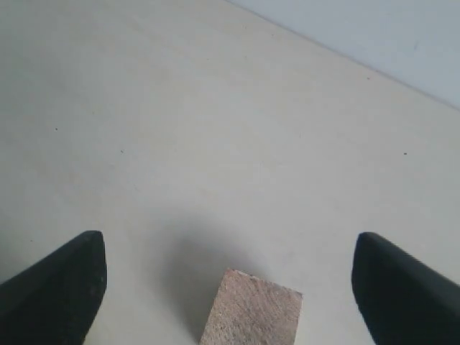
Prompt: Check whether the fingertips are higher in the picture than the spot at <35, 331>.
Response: Yes.

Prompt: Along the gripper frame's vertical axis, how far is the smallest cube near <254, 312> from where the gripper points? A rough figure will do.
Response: Down by 0.08 meters.

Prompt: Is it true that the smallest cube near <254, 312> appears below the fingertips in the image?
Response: Yes.

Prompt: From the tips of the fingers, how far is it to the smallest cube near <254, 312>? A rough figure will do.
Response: 0.10 meters.

